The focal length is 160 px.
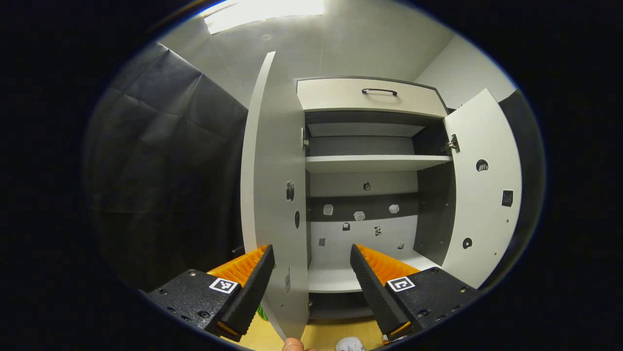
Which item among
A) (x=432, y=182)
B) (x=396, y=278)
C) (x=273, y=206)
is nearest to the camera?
(x=396, y=278)

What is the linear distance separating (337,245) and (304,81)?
0.753m

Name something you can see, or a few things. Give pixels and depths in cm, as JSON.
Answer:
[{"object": "cabinet", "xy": [370, 161], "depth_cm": 39.7}, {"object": "black handle", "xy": [378, 90], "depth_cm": 39.2}]

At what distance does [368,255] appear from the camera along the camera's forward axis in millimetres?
115

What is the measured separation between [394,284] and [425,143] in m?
0.655

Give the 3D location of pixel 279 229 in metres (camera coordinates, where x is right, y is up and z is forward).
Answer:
(-0.042, -0.077, 0.188)

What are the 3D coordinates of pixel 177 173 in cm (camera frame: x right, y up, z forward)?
(-47.6, 1.5, 40.1)

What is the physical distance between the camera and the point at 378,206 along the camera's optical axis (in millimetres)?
628

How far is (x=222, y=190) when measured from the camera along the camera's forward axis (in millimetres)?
613

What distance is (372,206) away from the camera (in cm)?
63.2

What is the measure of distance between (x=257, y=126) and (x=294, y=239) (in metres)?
0.220

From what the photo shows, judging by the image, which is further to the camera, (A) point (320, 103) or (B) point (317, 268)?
(B) point (317, 268)

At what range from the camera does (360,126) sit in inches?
20.47

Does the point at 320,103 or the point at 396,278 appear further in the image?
the point at 320,103

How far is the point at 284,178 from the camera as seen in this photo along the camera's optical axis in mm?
228

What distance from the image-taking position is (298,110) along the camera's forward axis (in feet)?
1.084

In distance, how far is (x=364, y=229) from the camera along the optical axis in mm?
630

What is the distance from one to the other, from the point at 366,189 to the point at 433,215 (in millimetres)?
322
